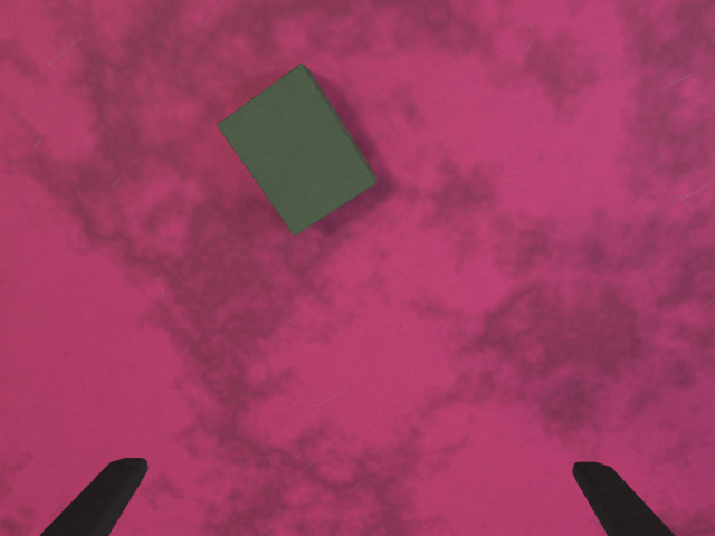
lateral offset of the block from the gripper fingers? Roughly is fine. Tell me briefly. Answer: From here, 0.03 m left.
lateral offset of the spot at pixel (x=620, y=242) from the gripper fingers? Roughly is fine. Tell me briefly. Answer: From here, 0.16 m right.
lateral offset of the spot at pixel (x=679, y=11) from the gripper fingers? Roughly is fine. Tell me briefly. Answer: From here, 0.17 m right.
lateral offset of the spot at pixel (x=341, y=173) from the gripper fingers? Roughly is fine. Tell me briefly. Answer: From here, 0.01 m left.
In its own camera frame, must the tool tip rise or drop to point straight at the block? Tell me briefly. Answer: Needs to go up.
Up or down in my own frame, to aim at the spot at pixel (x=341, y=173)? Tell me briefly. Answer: Nudge it up.
